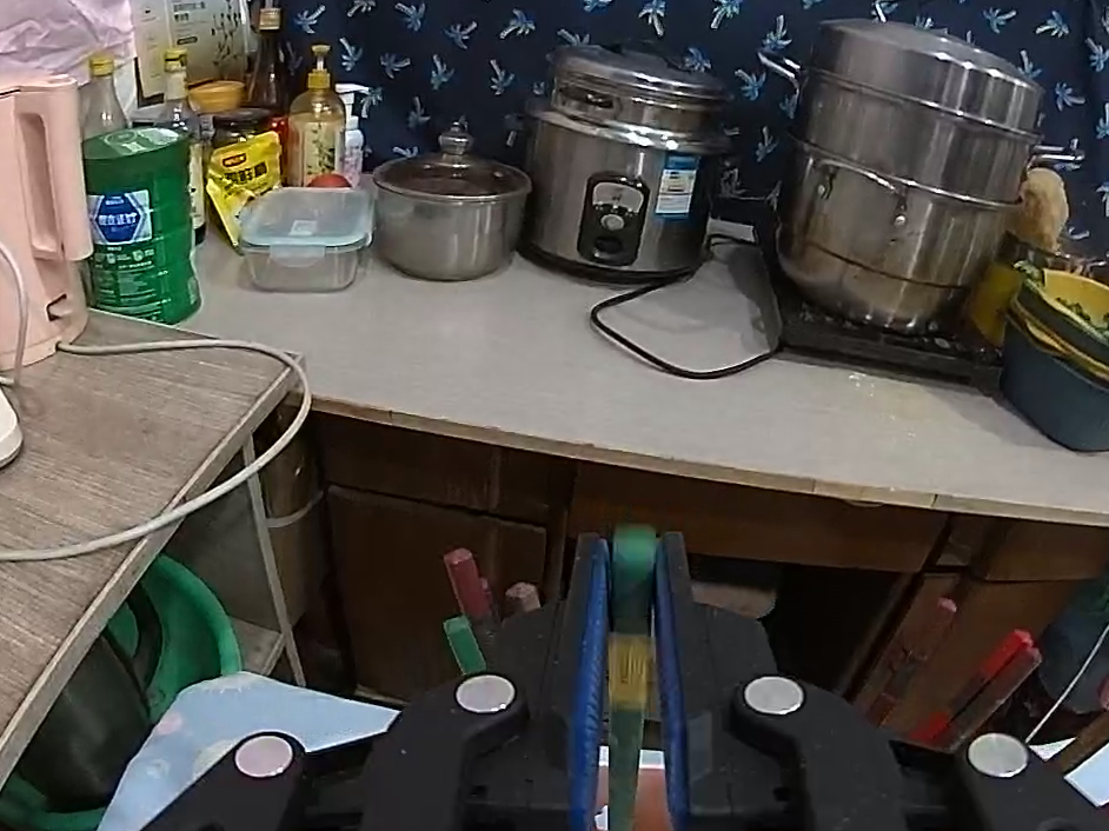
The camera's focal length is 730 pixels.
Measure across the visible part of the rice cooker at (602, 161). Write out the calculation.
True span ≈ 22.4 cm
Endpoints: (529, 157), (717, 168)
Span in pixels = sqrt((717 - 529)^2 + (168 - 157)^2) = 188 px
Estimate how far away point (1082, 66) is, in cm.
89.2
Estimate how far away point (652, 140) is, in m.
0.79
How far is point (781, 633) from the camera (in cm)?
119.7
